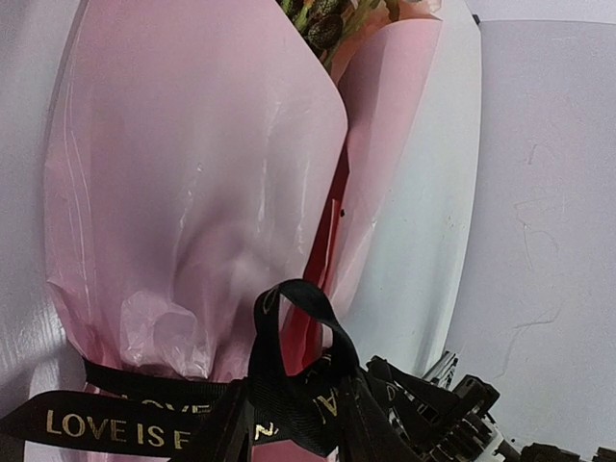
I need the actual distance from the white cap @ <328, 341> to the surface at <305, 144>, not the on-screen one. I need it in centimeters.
can't see any white cap
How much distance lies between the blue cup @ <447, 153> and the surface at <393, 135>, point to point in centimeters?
can't see any blue cup
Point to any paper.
<193, 173>
